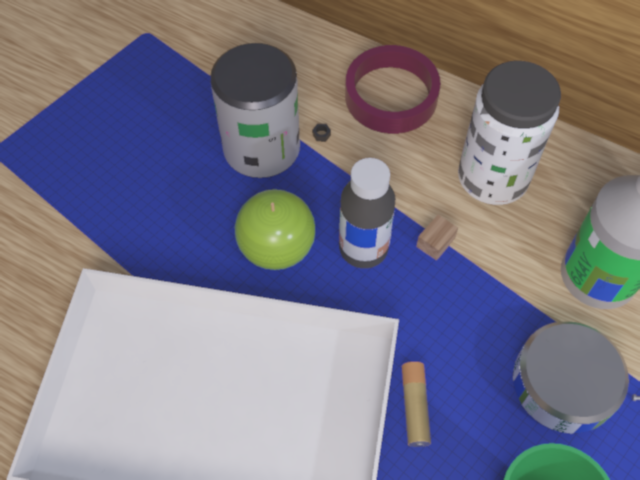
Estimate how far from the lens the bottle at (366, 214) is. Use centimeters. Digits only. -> 64.0
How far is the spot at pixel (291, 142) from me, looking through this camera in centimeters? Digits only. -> 73.6
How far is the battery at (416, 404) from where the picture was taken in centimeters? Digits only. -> 63.5
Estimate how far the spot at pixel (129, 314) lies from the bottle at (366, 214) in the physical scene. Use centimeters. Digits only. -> 22.3
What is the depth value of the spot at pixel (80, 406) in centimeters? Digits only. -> 65.1
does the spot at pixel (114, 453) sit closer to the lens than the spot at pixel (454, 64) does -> yep
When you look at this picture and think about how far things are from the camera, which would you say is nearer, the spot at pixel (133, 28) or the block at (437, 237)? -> block at (437, 237)
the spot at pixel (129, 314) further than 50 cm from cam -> yep
